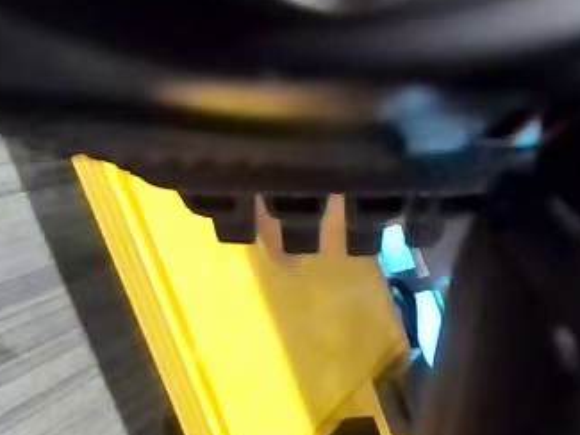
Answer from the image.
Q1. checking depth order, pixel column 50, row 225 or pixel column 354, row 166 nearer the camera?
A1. Pixel column 354, row 166

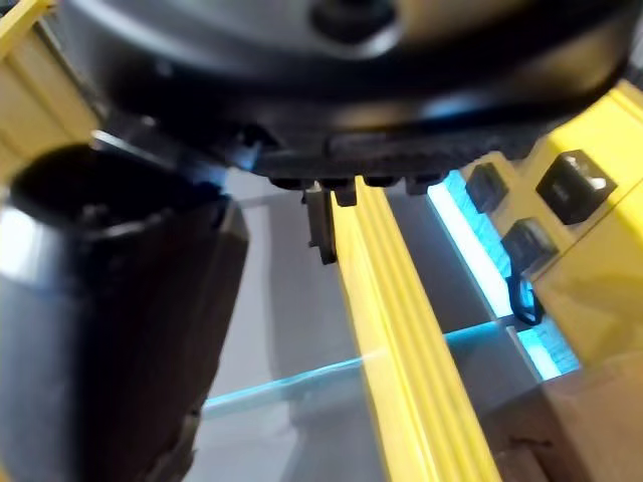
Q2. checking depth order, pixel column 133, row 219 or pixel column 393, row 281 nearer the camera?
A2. Pixel column 133, row 219

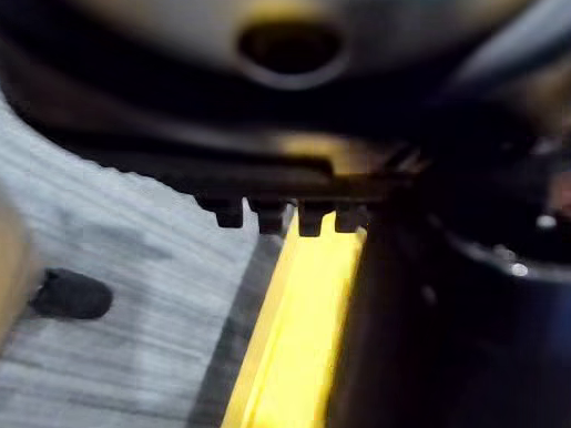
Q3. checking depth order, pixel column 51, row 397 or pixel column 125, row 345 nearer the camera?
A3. Pixel column 51, row 397

